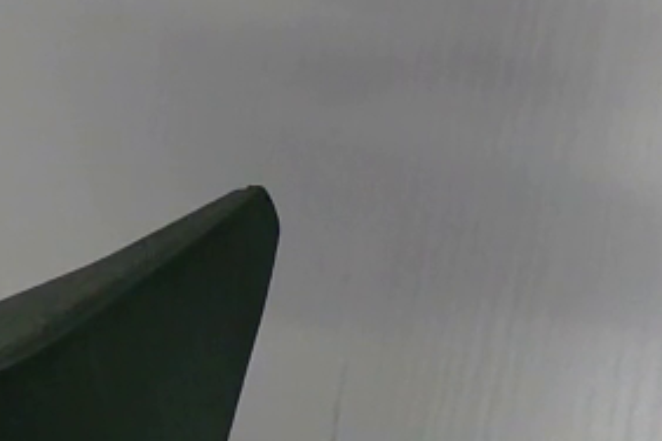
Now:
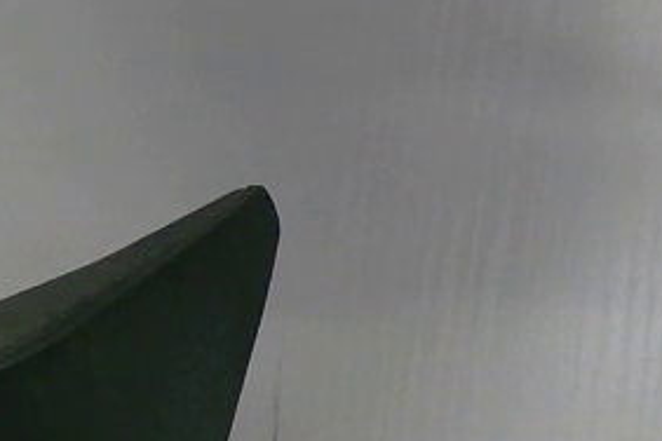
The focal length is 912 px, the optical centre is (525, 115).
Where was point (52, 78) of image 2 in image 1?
[170, 103]
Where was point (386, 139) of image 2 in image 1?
[458, 174]
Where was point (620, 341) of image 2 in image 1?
[656, 371]
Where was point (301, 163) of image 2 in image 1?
[381, 190]
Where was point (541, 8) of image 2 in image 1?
[602, 66]
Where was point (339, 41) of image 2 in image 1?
[424, 84]
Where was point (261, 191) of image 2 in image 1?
on the gripper
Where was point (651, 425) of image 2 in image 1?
out of view
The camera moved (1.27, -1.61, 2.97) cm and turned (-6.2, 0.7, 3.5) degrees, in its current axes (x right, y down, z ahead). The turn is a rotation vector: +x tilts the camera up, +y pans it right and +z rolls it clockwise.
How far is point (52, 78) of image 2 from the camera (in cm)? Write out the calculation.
In image 1: (170, 103)
Lens distortion: small
With the camera's turn undone = (170, 103) rotated by (6.2, -0.7, -3.5) degrees = (152, 26)
Disparity in x = 152 - 52 = 100 px
Pixels from centre = 152 - 525 = -373 px
Depth = (focal length · move right - pixels from centre · move ahead) / disparity = (912 · 1.27 - (-373) · 2.97) / 100 = (1158.24 - (-1107.81)) / 100 = 2266.05 / 100 = 22.7 cm
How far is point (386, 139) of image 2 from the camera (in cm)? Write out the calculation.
In image 1: (458, 174)
Lens distortion: small
With the camera's turn undone = (458, 174) rotated by (6.2, -0.7, -3.5) degrees = (448, 80)
Disparity in x = 448 - 386 = 62 px
Pixels from centre = 448 - 525 = -77 px
Depth = (focal length · move right - pixels from centre · move ahead) / disparity = (912 · 1.27 - (-77) · 2.97) / 62 = (1158.24 - (-228.69)) / 62 = 1386.93 / 62 = 22.4 cm
